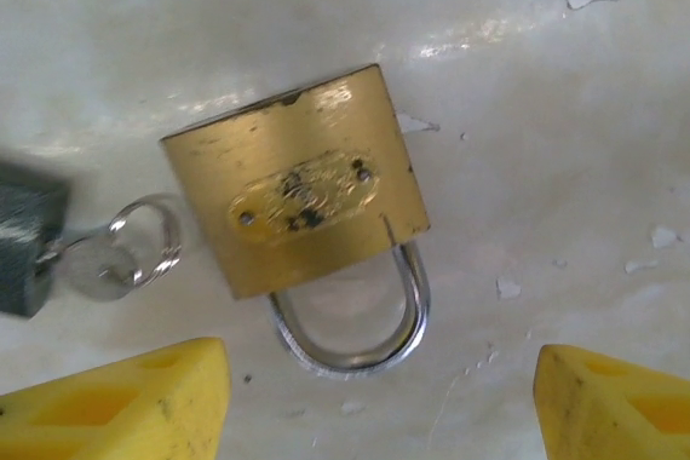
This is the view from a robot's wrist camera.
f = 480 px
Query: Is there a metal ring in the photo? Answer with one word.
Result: Yes
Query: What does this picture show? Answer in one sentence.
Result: A worn brass-coloured padlock with a silver shackle lies on a pale, chipped surface between two yellow gripper fingers, with a dark grey object and a key ring at the left.
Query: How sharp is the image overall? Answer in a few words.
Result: Slightly soft, with blur at the left
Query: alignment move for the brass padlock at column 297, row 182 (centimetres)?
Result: 2 centimetres left, then 3 centimetres up
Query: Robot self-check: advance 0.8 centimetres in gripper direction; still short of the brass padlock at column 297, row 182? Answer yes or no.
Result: yes
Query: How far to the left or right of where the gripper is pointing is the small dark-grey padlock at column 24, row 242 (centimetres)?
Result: 7 centimetres left
